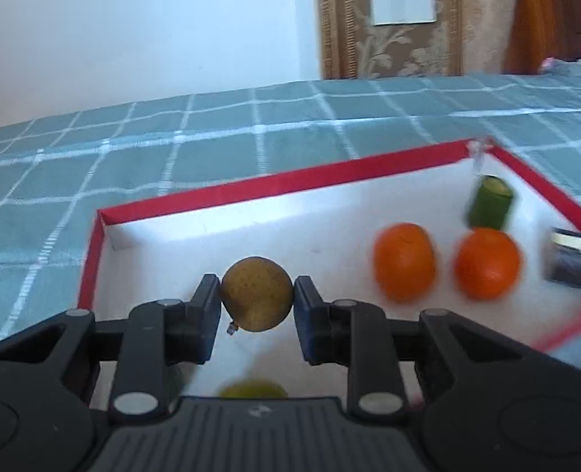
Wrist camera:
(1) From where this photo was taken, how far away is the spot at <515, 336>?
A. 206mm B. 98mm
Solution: A. 206mm
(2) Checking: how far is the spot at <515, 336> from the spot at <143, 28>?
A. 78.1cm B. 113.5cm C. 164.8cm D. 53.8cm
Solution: A. 78.1cm
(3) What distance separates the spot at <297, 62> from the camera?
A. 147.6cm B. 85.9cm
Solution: B. 85.9cm
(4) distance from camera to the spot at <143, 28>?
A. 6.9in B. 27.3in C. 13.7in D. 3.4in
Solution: B. 27.3in
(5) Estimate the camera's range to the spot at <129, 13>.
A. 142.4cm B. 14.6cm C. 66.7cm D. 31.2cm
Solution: C. 66.7cm
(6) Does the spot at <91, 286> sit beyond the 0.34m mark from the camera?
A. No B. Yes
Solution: A. No
